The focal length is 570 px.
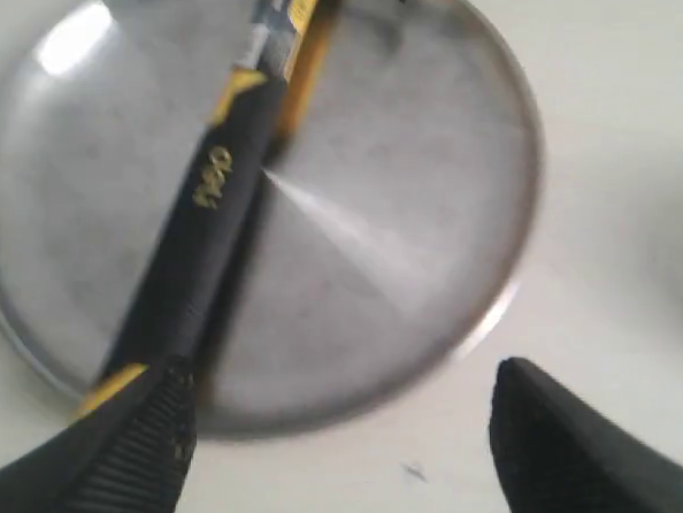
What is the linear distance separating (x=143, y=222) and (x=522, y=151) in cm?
18.3

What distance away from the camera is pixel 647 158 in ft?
0.886

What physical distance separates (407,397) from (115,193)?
0.546 feet

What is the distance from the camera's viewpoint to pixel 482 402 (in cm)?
24.6

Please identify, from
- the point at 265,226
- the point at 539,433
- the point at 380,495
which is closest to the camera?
the point at 539,433

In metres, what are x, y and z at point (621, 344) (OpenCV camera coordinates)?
(0.122, 0.038, 0.250)

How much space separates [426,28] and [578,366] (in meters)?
0.175

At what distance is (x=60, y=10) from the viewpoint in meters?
0.303

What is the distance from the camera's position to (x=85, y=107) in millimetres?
288

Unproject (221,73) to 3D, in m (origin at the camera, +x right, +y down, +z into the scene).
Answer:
(-0.061, -0.094, 0.288)

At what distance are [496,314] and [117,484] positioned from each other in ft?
0.653

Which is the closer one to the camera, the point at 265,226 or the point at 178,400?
the point at 178,400

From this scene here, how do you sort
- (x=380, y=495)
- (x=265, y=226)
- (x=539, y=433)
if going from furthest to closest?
(x=265, y=226)
(x=380, y=495)
(x=539, y=433)

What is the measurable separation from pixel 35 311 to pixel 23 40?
0.481 feet

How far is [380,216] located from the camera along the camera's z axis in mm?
265

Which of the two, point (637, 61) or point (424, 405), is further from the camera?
point (637, 61)

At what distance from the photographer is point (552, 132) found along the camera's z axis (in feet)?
0.903

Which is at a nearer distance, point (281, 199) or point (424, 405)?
point (424, 405)

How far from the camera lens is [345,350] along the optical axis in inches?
9.73

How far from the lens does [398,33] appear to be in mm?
285

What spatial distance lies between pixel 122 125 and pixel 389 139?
0.134 meters

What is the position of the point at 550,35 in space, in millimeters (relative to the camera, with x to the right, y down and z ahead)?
(107, -113, 289)

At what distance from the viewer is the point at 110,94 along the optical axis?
290mm
